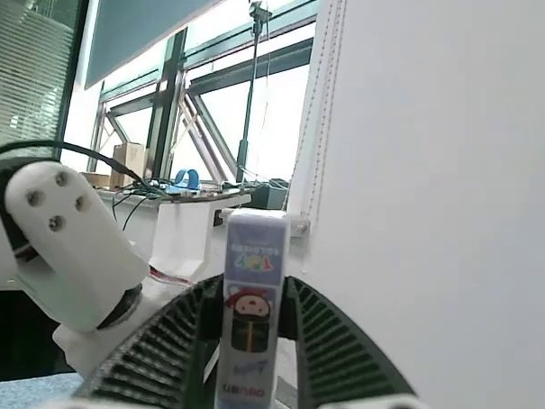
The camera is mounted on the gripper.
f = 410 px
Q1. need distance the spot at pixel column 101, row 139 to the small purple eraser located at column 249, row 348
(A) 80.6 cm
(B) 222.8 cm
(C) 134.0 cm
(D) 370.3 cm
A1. B

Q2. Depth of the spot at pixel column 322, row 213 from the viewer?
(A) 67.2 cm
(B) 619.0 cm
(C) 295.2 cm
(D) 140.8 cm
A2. A

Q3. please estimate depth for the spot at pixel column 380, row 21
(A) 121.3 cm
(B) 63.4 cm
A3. B

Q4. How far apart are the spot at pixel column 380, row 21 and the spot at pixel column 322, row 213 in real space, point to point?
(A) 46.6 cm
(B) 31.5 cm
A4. B

